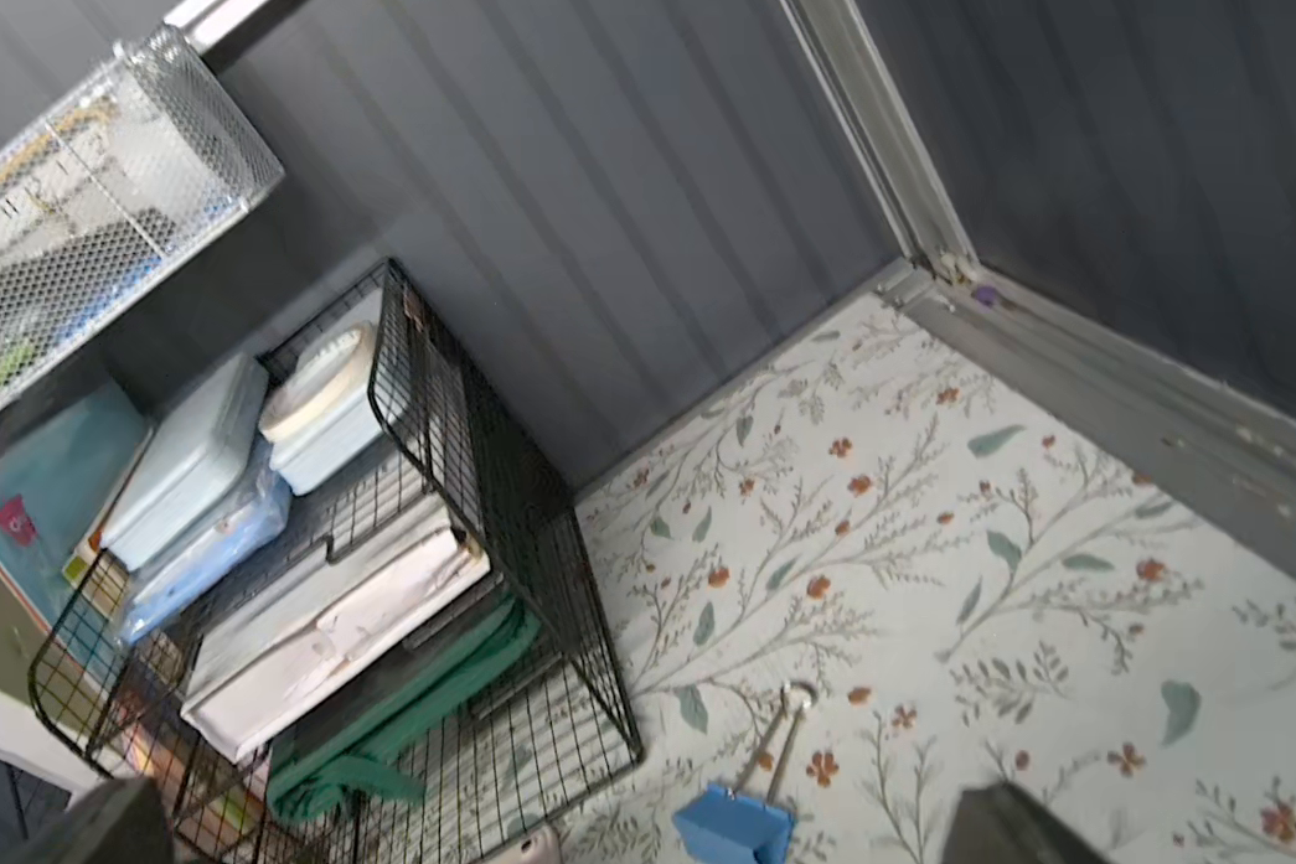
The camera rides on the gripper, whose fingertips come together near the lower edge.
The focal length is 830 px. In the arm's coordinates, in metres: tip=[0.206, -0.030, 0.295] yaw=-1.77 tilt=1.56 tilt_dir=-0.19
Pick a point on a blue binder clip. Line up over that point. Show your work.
Blue binder clip: at (737, 831)
Where the gripper would land: below the image
Gap right in the image ≈ -0.096 m
Gap up in the image ≈ 0.190 m
Image right, in the arm's axes = (cos(yaw), sin(yaw)) = (cos(-1.77), sin(-1.77)) = (-0.198, -0.980)
Image up, in the arm's axes = (-sin(yaw), cos(yaw)) = (0.980, -0.198)
Move = gap right * image right + gap up * image up = -0.096 * (-0.198, -0.980) + 0.190 * (0.980, -0.198) = (0.205, 0.056) m
New position = tip + move = (0.206, -0.030) + (0.205, 0.056) = (0.411, 0.026) m
Distance to move = sqrt(0.205^2 + 0.056^2) = 0.213 m
Already lined up (within 0.02 m)? 0.213 >= 0.02, so no
